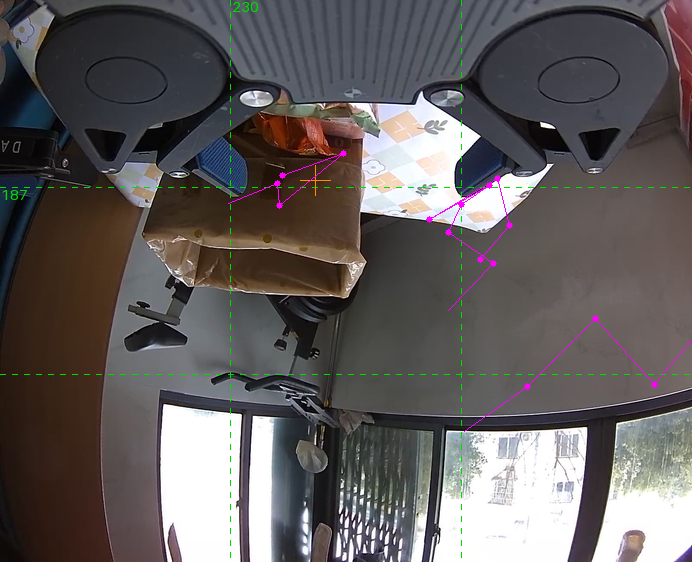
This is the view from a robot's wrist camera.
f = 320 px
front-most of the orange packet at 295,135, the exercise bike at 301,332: The orange packet
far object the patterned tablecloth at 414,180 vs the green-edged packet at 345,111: The patterned tablecloth
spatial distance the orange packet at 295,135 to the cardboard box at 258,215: 4.5 inches
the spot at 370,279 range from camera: 71.3 inches
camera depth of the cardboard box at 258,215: 16.2 inches
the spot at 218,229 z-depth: 15.5 inches
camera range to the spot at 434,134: 19.2 inches
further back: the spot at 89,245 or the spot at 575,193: The spot at 575,193
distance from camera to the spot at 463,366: 49.3 inches
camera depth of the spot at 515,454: 43.9 inches
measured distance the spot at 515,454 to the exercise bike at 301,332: 43.9 inches
